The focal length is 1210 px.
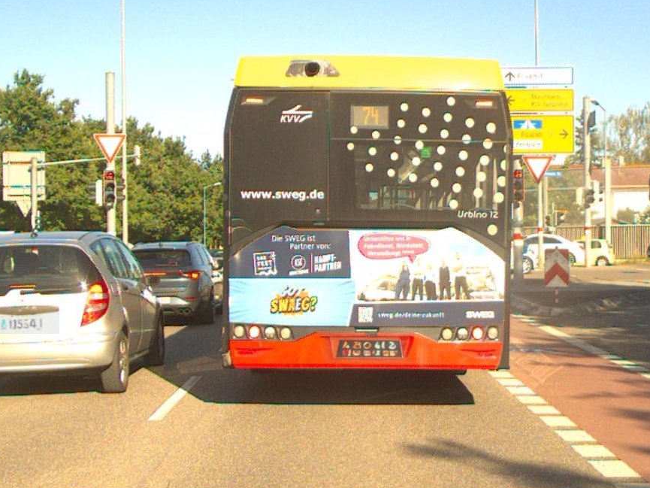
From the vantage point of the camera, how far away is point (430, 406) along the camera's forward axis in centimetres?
1114

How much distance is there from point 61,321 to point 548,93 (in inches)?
881

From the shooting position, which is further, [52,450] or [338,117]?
[338,117]

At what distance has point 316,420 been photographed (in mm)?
10230

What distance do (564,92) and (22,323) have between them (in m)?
22.5

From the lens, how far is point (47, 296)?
1185cm

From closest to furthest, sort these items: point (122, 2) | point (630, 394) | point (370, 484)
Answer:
point (370, 484), point (630, 394), point (122, 2)

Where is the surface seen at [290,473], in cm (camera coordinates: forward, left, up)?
(799, 23, -144)

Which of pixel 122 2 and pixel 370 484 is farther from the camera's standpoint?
pixel 122 2

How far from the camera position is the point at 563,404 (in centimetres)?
1121

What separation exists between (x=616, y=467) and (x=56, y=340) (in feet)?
19.3

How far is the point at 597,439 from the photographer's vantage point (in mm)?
9234

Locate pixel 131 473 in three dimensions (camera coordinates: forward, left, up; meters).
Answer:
(8.00, 1.27, -1.43)

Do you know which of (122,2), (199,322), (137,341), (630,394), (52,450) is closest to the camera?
(52,450)

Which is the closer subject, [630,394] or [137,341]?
[630,394]

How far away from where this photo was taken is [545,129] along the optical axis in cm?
3205

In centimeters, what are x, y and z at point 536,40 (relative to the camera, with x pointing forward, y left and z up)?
(4581, -807, 734)

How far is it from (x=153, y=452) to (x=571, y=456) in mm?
3011

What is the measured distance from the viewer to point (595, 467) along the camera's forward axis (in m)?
8.12

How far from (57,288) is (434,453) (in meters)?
4.65

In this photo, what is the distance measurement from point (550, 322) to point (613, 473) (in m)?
14.0

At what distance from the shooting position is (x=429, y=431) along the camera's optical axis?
967 centimetres

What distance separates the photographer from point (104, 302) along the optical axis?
1194cm
